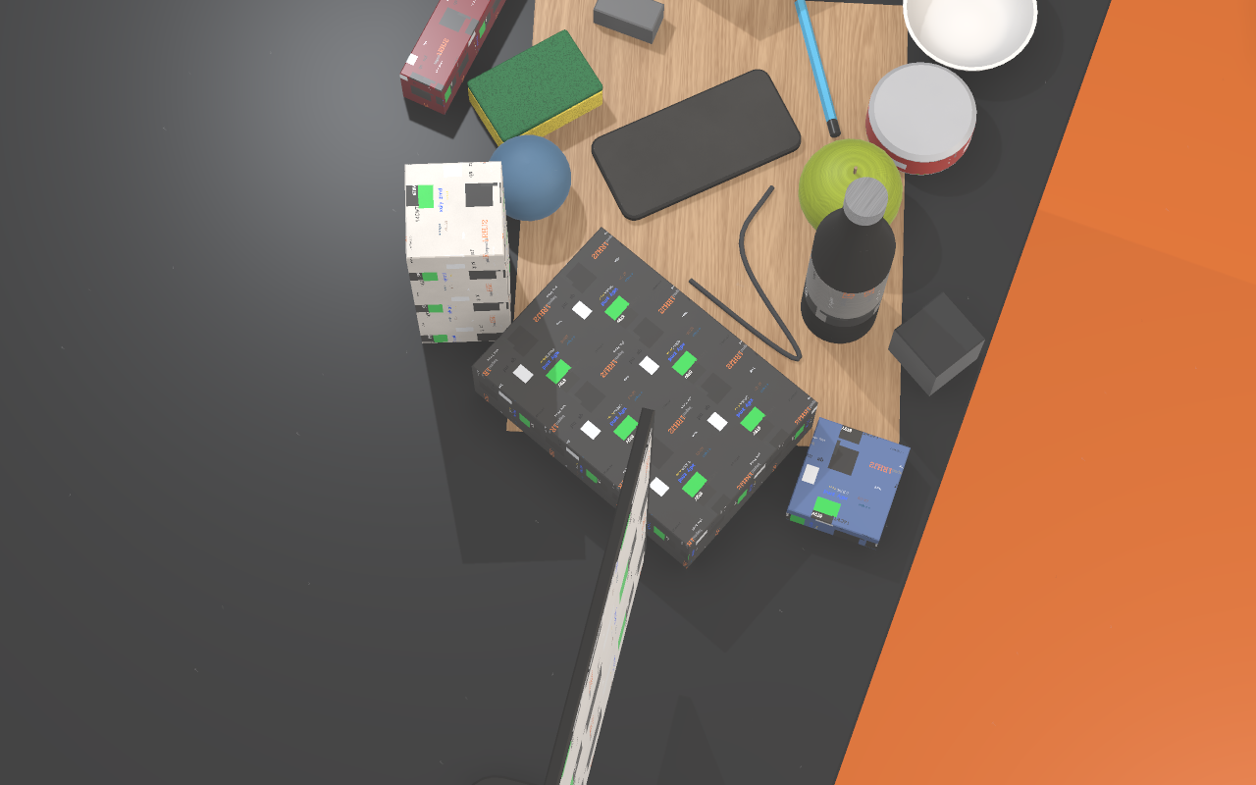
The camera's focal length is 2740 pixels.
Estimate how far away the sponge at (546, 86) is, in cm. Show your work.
Real size: about 9.6 cm
Edge pixels: (482, 121), (588, 64)
Size in pixels = sqrt((588 - 482)^2 + (121 - 64)^2) = 120 px
Depth = focal length * real size / size in pixels = 2740 * 9.6 / 120 = 219.2 cm
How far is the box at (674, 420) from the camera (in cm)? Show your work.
Real size: about 22.0 cm
Edge pixels: (532, 301), (756, 489)
Size in pixels = sqrt((756 - 532)^2 + (489 - 301)^2) = 292 px
Depth = focal length * real size / size in pixels = 2740 * 22.0 / 292 = 206.4 cm
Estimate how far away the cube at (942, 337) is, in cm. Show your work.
Real size: about 6.1 cm
Edge pixels: (905, 369), (966, 318)
Size in pixels = sqrt((966 - 905)^2 + (369 - 318)^2) = 80 px
Depth = focal length * real size / size in pixels = 2740 * 6.1 / 80 = 208.9 cm
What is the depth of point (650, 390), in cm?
204.8
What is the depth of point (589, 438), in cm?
203.6
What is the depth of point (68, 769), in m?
2.020
